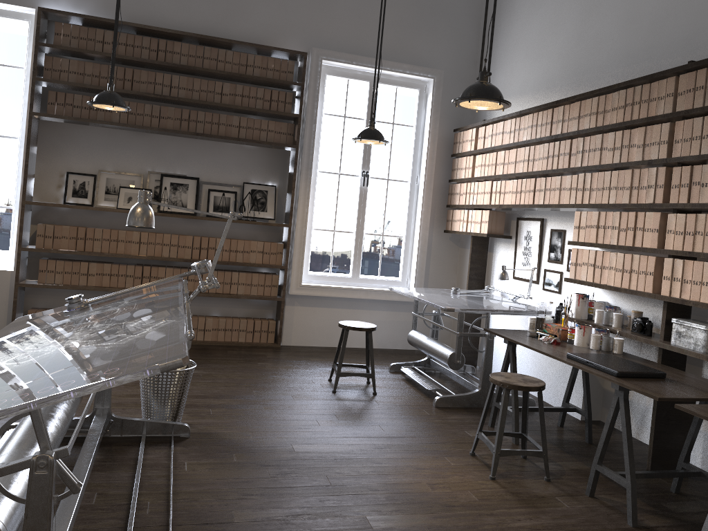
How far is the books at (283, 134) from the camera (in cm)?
630.8
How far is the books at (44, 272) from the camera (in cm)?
574.0
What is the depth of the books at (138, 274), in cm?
598.0
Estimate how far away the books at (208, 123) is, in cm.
610.0
